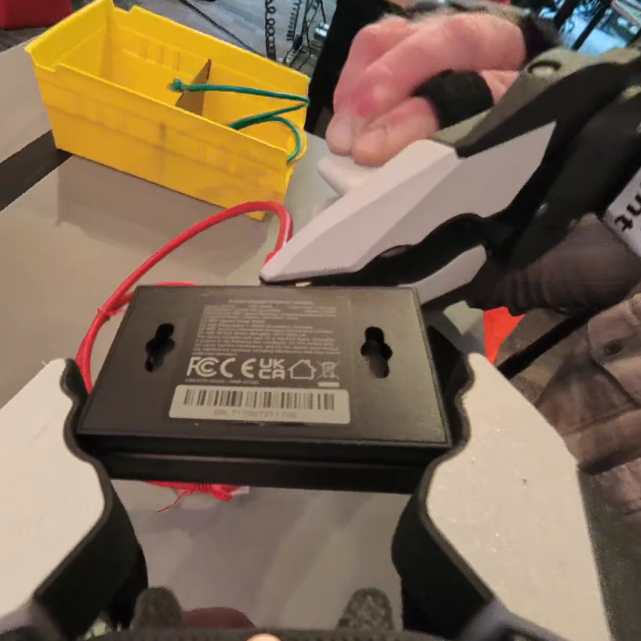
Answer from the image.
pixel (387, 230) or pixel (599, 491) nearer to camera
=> Pixel (599, 491).
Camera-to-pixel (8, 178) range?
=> Roughly 43.2 cm.
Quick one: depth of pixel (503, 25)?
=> Roughly 17.4 cm.
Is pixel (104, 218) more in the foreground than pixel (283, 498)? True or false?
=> False.
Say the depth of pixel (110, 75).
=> Roughly 60.0 cm.
